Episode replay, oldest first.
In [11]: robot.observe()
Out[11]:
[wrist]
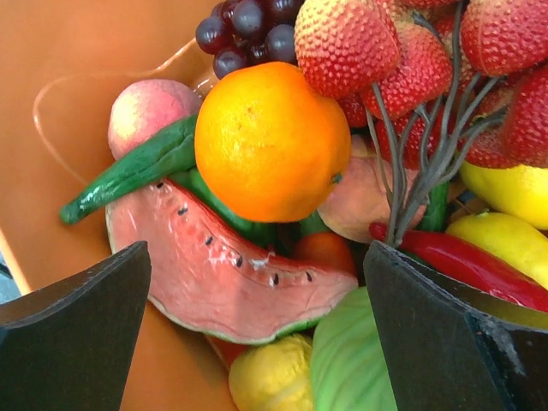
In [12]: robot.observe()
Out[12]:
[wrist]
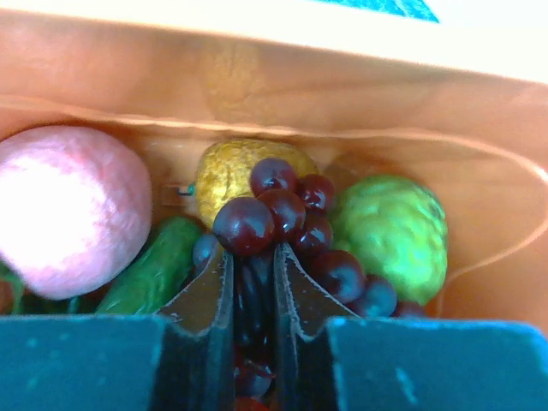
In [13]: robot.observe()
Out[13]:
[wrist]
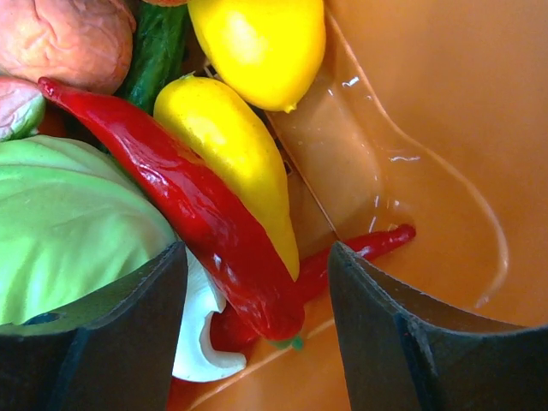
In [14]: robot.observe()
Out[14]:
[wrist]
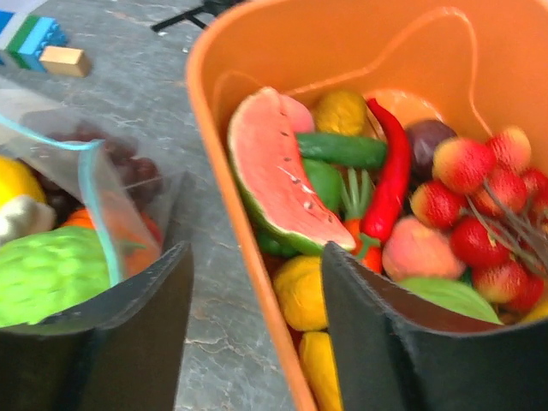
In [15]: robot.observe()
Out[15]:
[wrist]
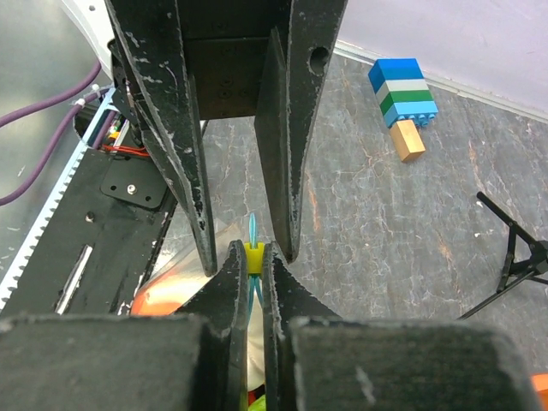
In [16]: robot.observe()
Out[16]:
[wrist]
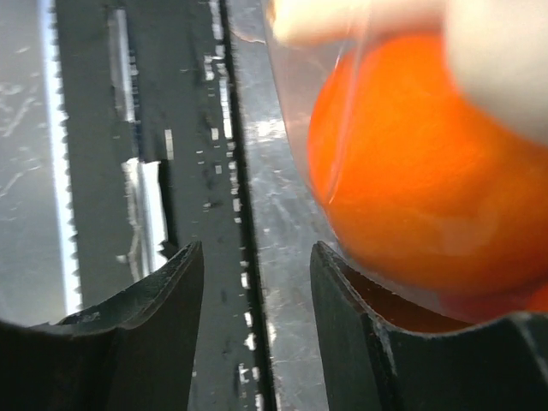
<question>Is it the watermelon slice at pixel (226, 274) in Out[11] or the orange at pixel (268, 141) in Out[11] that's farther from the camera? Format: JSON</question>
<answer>{"estimate": "watermelon slice"}</answer>
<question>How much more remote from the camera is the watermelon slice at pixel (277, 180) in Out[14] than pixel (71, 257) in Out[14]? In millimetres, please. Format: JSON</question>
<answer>{"estimate_mm": 115}</answer>
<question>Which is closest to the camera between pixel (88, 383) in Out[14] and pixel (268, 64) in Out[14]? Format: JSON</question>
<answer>{"estimate": "pixel (88, 383) in Out[14]"}</answer>
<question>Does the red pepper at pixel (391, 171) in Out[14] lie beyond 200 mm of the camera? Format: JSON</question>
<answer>{"estimate": true}</answer>
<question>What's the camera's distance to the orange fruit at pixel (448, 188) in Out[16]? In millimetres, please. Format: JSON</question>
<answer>{"estimate_mm": 99}</answer>
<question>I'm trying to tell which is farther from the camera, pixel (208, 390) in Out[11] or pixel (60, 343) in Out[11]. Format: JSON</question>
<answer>{"estimate": "pixel (208, 390) in Out[11]"}</answer>
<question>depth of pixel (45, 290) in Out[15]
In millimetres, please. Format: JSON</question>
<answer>{"estimate_mm": 357}</answer>
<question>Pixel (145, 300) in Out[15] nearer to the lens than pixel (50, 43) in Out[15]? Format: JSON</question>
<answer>{"estimate": true}</answer>
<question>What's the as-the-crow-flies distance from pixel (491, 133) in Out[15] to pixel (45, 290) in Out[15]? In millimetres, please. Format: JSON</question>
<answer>{"estimate_mm": 622}</answer>
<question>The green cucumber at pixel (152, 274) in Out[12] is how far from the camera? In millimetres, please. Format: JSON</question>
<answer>{"estimate_mm": 153}</answer>
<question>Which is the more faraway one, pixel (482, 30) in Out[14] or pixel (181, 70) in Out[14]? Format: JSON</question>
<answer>{"estimate": "pixel (181, 70) in Out[14]"}</answer>
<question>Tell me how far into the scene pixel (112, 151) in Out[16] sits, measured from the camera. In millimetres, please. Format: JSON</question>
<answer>{"estimate_mm": 222}</answer>
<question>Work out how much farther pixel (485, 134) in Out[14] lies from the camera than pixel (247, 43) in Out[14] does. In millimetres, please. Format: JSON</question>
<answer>{"estimate_mm": 67}</answer>
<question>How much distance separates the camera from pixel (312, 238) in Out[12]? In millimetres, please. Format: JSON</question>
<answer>{"estimate_mm": 134}</answer>
